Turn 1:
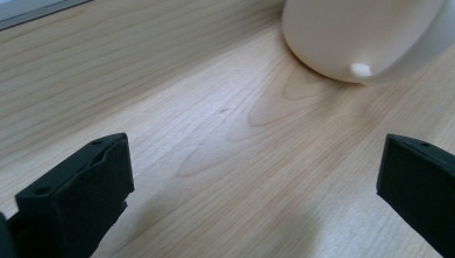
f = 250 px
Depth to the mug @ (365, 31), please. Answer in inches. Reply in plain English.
Estimated at 4.9 inches.
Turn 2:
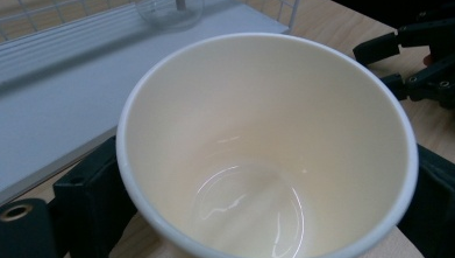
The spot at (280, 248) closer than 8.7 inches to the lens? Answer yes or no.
yes
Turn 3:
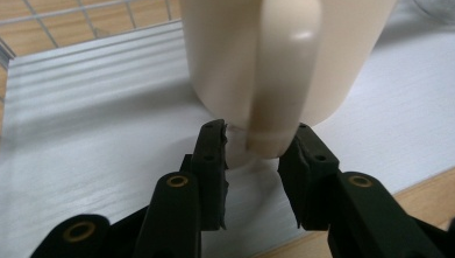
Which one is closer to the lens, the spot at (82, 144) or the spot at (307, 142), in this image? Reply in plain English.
It's the spot at (307, 142).
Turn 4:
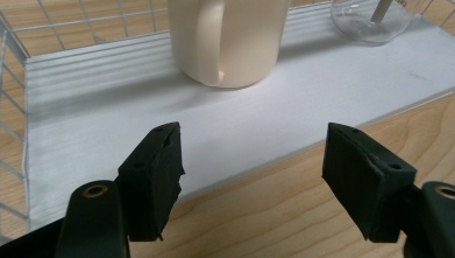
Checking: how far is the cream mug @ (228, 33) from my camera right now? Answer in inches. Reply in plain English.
The cream mug @ (228, 33) sits about 5.8 inches away.
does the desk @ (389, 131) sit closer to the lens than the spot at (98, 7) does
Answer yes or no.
yes
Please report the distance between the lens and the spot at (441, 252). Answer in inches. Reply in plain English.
Somewhere near 2.0 inches.
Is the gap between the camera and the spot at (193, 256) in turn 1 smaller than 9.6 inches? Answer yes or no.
yes
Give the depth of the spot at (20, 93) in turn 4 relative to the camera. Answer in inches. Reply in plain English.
Its depth is about 7.5 inches.
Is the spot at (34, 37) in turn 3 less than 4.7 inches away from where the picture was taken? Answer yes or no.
no
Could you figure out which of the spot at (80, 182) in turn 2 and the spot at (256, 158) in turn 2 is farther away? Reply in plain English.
The spot at (256, 158) in turn 2 is the farther one.
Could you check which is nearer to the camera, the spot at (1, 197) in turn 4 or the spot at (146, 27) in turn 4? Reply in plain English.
The spot at (1, 197) in turn 4 is closer to the camera.
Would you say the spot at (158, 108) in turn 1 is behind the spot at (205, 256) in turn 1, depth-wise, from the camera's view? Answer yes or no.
yes
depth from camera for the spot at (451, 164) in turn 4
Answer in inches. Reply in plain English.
7.4 inches from the camera.
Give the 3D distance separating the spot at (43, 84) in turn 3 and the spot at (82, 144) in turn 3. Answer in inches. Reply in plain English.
Looks like 2.0 inches.
